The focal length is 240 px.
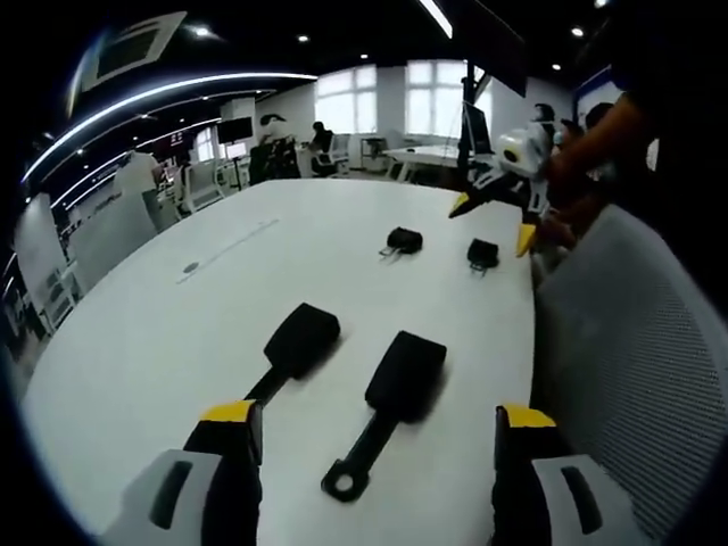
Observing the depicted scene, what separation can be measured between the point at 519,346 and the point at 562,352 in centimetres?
5.2

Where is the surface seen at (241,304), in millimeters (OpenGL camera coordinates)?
(-181, -20, -294)

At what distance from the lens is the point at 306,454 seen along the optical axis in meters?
0.153

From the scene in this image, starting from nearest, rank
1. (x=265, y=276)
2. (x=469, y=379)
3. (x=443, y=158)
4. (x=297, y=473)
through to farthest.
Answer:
(x=297, y=473), (x=469, y=379), (x=265, y=276), (x=443, y=158)

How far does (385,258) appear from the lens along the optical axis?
370 mm

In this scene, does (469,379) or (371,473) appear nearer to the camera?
(371,473)

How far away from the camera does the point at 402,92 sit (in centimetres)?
331.4

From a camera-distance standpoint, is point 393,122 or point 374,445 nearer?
point 374,445

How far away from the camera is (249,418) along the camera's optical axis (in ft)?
0.254

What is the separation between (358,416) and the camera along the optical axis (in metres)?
0.181

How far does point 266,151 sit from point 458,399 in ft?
10.151

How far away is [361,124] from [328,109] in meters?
0.919

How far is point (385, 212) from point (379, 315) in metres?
0.338

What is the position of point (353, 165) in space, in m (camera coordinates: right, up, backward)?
(-0.417, 2.443, -4.302)

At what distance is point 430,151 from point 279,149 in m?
1.949

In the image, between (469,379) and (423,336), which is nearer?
(469,379)

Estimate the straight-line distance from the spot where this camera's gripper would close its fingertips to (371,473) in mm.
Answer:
84

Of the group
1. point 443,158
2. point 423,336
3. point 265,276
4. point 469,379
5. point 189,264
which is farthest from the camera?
point 443,158

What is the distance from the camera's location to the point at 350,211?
0.551m

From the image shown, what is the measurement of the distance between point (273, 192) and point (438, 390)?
83.9cm

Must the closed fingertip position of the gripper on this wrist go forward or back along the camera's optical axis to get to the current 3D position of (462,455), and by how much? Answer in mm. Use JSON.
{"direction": "forward", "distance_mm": 32}

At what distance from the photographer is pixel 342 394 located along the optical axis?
0.198 meters

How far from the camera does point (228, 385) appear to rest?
0.198m

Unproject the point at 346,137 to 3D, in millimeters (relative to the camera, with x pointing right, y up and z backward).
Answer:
(-518, 2823, -3810)

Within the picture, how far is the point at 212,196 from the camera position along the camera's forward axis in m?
2.076

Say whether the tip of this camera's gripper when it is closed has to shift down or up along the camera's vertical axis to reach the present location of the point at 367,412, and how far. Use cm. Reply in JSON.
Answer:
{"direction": "down", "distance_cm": 4.5}

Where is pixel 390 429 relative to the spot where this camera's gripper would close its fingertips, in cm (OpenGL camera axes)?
(1.0, -5.3, -5.3)
